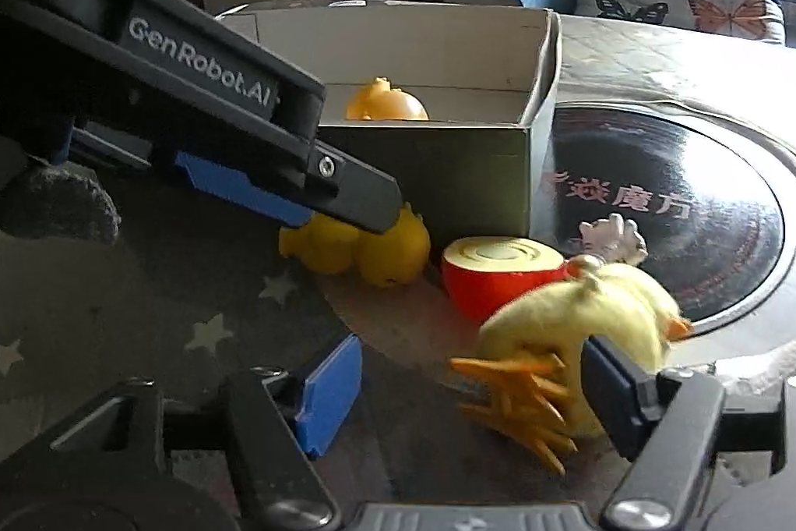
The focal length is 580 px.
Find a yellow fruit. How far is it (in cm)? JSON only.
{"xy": [394, 257], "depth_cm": 25.2}
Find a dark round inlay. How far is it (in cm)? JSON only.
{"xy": [706, 215], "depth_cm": 30.9}
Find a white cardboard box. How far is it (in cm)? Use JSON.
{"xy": [480, 67], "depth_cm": 42.4}
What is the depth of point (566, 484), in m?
0.181
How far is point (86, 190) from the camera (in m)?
0.113
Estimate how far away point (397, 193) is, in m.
0.168
